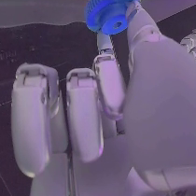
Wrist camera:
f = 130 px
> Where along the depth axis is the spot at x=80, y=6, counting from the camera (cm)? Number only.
22.5
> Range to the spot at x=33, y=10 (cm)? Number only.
18.6
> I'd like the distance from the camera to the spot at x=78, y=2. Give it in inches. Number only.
8.1
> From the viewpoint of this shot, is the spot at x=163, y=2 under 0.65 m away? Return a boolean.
True
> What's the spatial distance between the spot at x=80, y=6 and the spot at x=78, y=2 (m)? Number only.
0.020
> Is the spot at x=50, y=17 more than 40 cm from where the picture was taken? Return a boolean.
False
